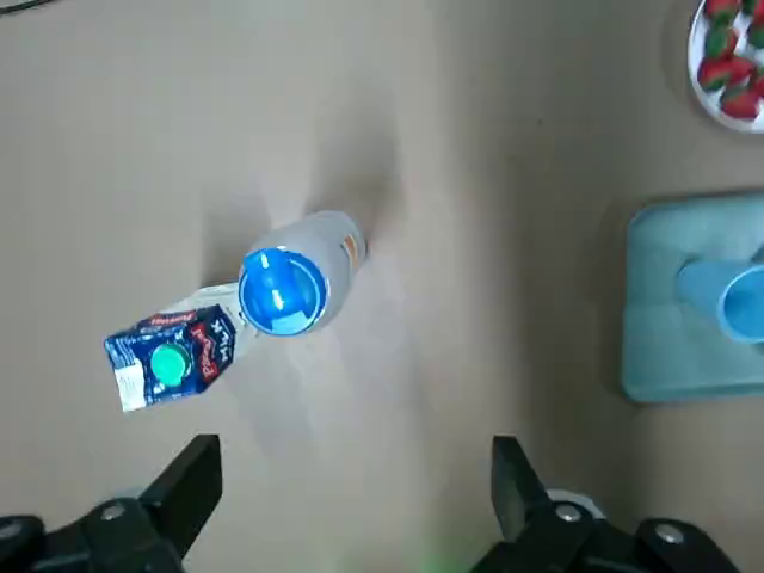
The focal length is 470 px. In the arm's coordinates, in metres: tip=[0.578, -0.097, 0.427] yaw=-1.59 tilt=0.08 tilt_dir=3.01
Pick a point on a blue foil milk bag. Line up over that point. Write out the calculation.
Blue foil milk bag: at (168, 357)
Where the gripper would land: (386, 263)
Error right in the picture ≈ -0.190 m
Error up in the picture ≈ -0.057 m
Picture right, in the arm's axes = (cos(yaw), sin(yaw)) = (cos(-1.59), sin(-1.59)) = (-0.019, -1.000)
Picture up, in the arm's axes = (-sin(yaw), cos(yaw)) = (1.000, -0.019)
Move = error right · picture right + error up · picture up = -0.190 · (-0.019, -1.000) + (-0.057) · (1.000, -0.019) = (-0.053, 0.191) m
Target = tip + move = (0.578, -0.097) + (-0.053, 0.191) = (0.525, 0.094) m
Length of the move = √((-0.053)² + 0.191²) = 0.198 m
Lined up before moving (within 0.02 m)? 0.198 ≥ 0.02, so no
